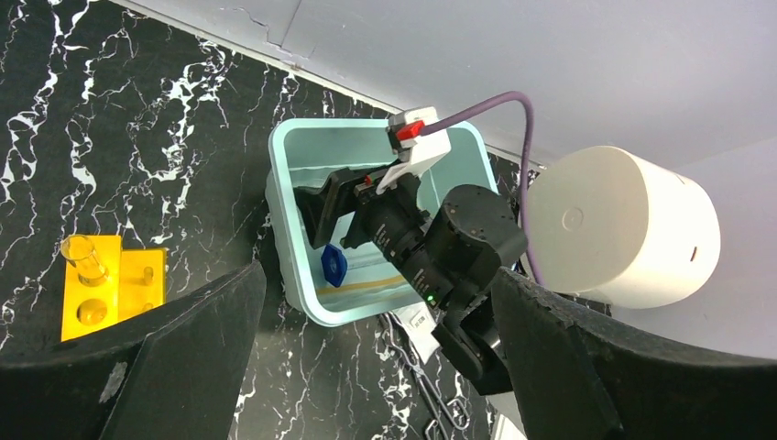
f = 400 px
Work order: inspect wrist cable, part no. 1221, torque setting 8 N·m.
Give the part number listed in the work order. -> 1221
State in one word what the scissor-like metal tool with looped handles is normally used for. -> Gripping
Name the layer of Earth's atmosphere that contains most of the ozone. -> The stratosphere
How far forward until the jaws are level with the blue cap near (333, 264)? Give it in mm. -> 206
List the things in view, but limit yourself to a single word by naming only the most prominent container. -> Bin
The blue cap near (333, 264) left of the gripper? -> yes
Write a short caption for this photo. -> Robot arm reaching over a plastic bin
